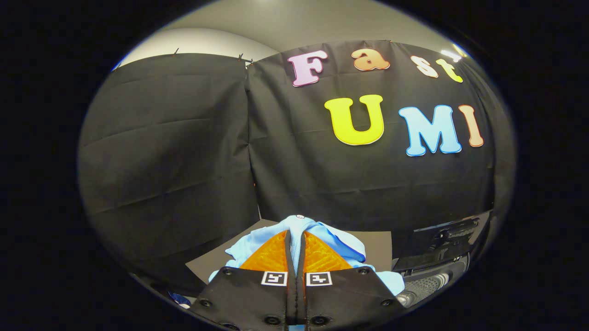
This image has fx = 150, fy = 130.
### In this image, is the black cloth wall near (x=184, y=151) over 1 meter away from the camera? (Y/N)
N

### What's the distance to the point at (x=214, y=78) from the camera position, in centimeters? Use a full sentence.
The camera is separated from the point at (x=214, y=78) by 65.4 centimeters.

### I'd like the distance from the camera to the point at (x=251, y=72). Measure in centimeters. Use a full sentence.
The depth of the point at (x=251, y=72) is 83.3 centimeters.

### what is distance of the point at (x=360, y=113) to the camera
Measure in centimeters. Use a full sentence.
Measured from the camera, the point at (x=360, y=113) is 70.9 centimeters away.

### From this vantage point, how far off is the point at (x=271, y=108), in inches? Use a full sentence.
The z-distance from the camera to the point at (x=271, y=108) is 32.7 inches.

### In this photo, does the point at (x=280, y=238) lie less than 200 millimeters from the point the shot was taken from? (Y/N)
Y

